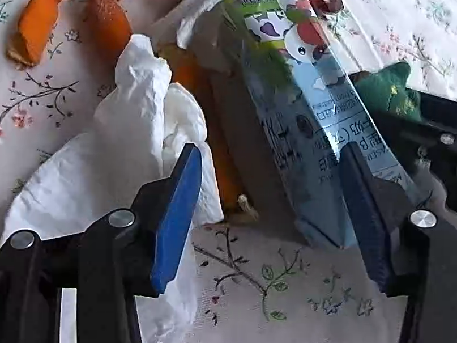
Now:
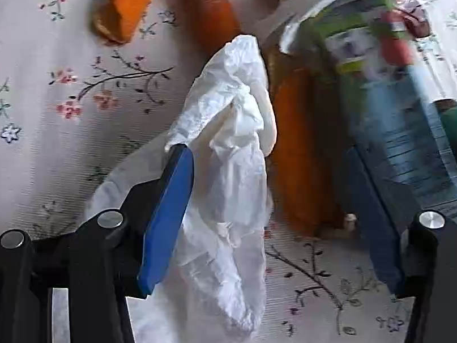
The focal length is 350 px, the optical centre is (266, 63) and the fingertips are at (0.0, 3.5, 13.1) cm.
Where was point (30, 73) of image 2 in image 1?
out of view
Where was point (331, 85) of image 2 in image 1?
[232, 74]
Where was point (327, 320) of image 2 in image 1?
[252, 306]
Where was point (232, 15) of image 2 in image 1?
[126, 25]
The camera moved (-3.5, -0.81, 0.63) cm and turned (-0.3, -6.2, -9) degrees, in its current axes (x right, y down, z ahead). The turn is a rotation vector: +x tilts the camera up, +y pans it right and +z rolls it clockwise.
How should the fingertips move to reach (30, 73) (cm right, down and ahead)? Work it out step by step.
In image 1: out of view, so can't triangulate
Depth ≈ 13.8 cm
Right of the camera ≈ -11.2 cm
Down from the camera ≈ 0.5 cm
From the fingertips = (right, down, depth) − fingertips = (-11.2, 0.5, 13.8) − (0.0, 3.5, 13.1) = (-11.2, -3.0, 0.7) cm
Between the fingers? no
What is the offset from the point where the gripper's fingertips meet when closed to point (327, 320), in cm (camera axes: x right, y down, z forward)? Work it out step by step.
In image 1: (252, 306)
Lens distortion: too large to triangulate
Depth ≈ 11.9 cm
Right of the camera ≈ 2.6 cm
Down from the camera ≈ 11.0 cm
From the fingertips = (right, down, depth) − fingertips = (2.6, 11.0, 11.9) − (0.0, 3.5, 13.1) = (2.6, 7.5, -1.2) cm
Between the fingers? no
